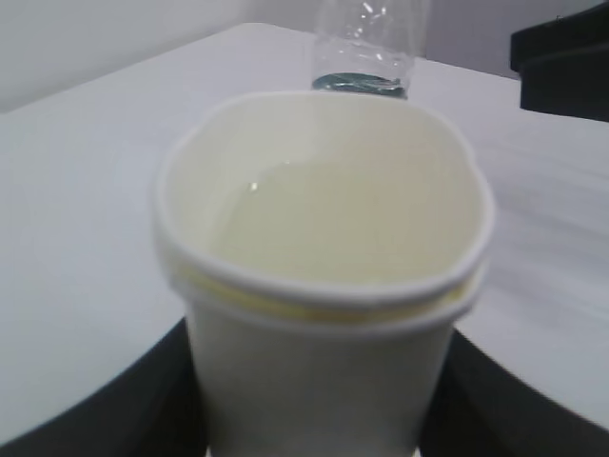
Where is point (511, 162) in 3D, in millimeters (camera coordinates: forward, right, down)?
(370, 162, -40)

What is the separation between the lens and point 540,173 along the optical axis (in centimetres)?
35.9

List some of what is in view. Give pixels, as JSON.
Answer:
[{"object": "water", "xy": [324, 224]}]

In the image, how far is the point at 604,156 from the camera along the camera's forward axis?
0.391 m

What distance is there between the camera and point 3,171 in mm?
310

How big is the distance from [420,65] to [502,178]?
246mm

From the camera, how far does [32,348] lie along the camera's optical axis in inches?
7.88

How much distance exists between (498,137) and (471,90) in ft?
0.350

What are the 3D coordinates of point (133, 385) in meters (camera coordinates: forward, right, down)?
(0.077, -0.028, 0.028)

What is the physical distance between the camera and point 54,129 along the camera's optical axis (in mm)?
361

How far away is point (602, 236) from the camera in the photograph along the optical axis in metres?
0.299

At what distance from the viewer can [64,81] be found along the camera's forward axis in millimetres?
445

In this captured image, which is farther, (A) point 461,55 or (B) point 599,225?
(A) point 461,55

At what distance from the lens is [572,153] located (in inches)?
15.38

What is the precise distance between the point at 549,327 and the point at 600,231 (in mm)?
108

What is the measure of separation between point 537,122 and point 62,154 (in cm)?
40.3

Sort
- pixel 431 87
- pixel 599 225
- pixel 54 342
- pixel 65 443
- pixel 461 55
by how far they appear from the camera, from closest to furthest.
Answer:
pixel 65 443 < pixel 54 342 < pixel 599 225 < pixel 431 87 < pixel 461 55

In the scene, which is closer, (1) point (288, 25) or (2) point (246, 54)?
(2) point (246, 54)
